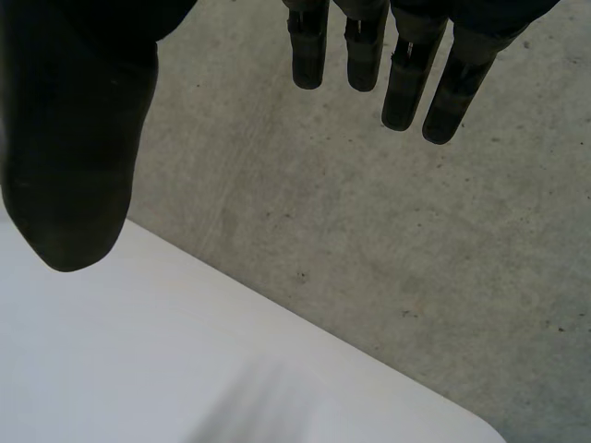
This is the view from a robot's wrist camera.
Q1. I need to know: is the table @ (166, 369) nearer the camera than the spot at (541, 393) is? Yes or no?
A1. yes

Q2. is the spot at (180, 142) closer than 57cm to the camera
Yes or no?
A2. no

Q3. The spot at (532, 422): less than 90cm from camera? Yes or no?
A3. yes

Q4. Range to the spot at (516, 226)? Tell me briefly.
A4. Measured from the camera, the spot at (516, 226) is 60.5cm away.

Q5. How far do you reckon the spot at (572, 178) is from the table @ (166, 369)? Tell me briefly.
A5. distance from the spot at (572, 178) to the table @ (166, 369) is roughly 66.2cm

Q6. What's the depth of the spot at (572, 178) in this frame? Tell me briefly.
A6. Seen from the camera, the spot at (572, 178) lies at a depth of 57.8cm.

